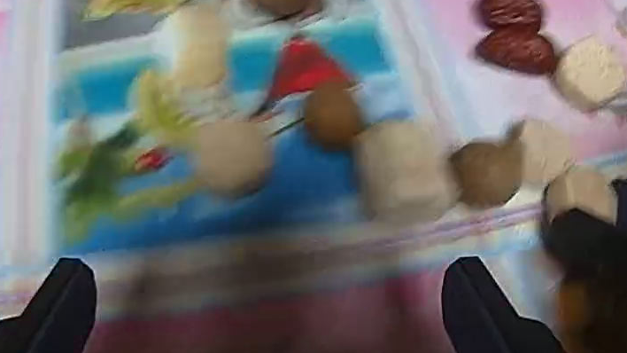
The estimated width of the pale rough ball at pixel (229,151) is 0.9 inches.
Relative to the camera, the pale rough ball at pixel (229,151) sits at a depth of 6.1 inches.
